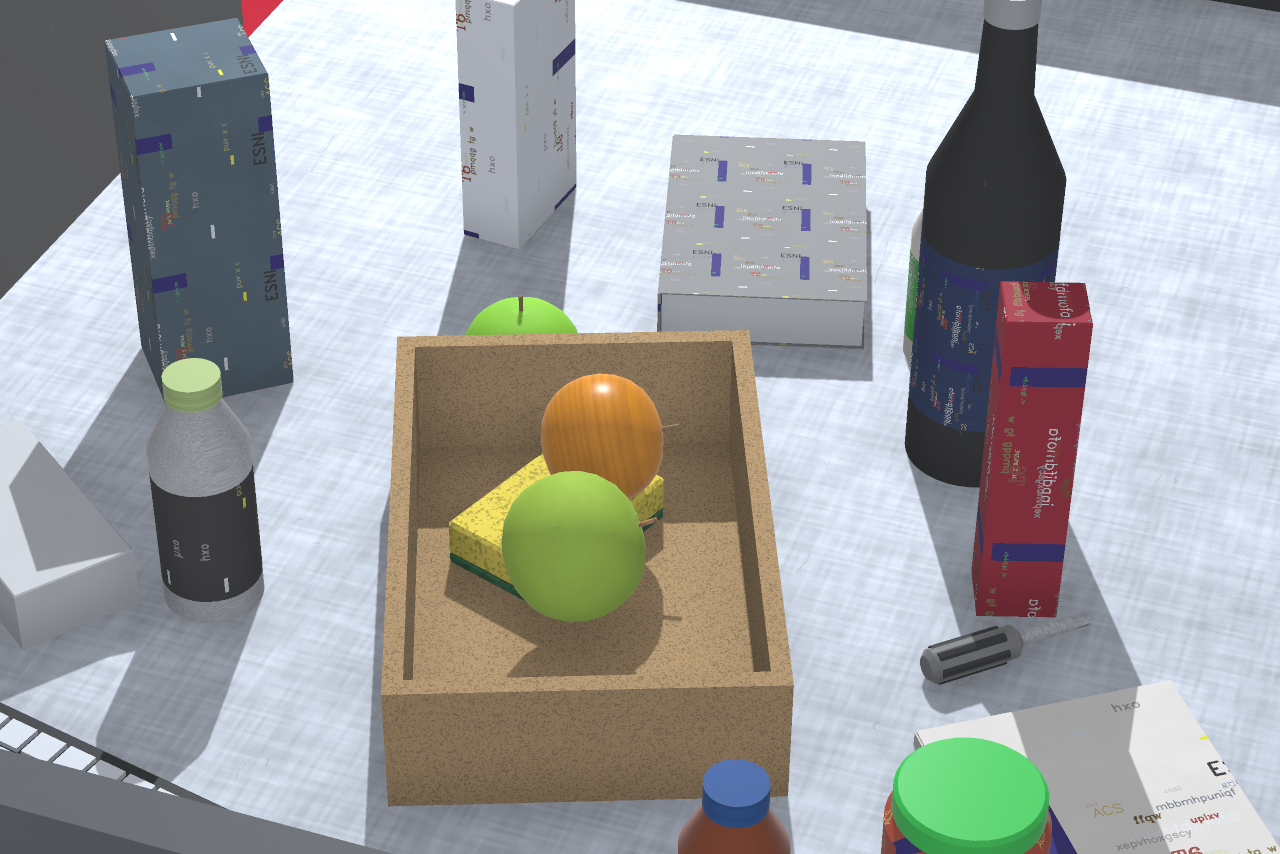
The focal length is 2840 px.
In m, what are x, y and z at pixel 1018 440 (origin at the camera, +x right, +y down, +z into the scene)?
(0.195, 0.007, 1.464)

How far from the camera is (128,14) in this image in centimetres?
222.7

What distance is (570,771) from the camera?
4.624 ft

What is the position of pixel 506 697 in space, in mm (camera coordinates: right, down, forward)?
(-65, 131, 1378)

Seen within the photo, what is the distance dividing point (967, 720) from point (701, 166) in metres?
0.50

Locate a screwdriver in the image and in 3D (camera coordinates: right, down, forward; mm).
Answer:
[989, 648], at (183, 116, 1491)

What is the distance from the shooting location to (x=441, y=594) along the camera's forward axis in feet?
5.07

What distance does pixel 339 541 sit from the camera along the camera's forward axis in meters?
1.58

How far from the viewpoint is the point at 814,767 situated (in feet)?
4.73

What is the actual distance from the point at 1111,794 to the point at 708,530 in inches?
11.45

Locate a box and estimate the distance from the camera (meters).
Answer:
[1030, 447], 1.467 meters

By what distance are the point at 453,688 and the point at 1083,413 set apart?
487mm

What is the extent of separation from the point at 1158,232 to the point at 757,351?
0.973 feet

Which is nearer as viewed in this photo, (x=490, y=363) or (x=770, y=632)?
(x=770, y=632)

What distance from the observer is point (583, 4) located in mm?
2080

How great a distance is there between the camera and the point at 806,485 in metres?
1.63

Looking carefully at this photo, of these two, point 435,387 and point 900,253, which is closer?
point 435,387

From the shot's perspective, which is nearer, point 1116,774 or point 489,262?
point 1116,774

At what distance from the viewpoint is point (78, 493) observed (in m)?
1.56
